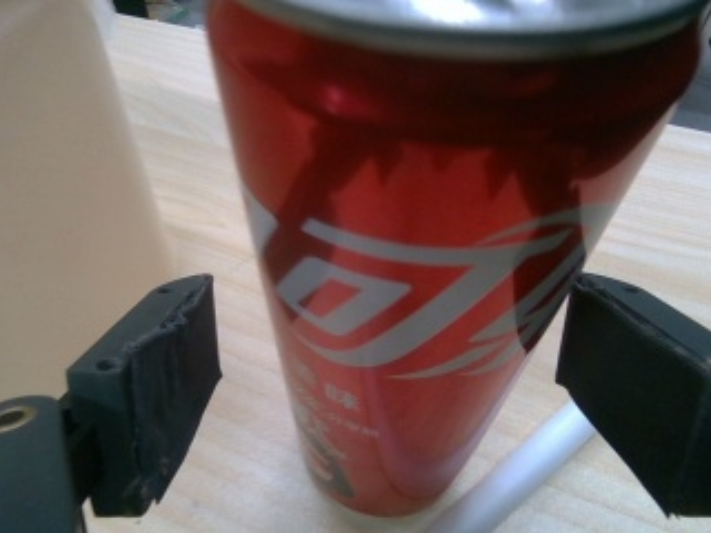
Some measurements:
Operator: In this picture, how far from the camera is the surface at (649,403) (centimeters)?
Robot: Around 7 cm
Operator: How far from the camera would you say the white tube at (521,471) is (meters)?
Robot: Around 0.15 m
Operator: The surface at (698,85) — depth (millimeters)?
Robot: Around 1553 mm
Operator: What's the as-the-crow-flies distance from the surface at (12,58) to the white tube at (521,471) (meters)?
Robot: Around 0.18 m
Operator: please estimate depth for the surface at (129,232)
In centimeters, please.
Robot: Around 16 cm
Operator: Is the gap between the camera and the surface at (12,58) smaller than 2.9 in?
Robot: No
